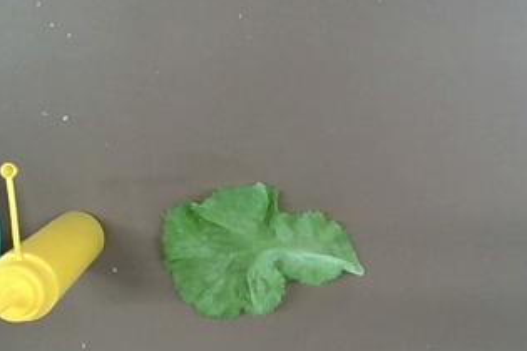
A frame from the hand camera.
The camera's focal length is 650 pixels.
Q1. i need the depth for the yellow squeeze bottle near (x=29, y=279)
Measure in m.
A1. approximately 0.408 metres

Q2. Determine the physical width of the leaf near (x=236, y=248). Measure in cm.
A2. approximately 14.0 centimetres

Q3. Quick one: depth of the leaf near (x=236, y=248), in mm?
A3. approximately 549 millimetres

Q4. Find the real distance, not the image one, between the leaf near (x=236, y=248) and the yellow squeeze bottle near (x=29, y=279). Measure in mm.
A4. approximately 191 millimetres

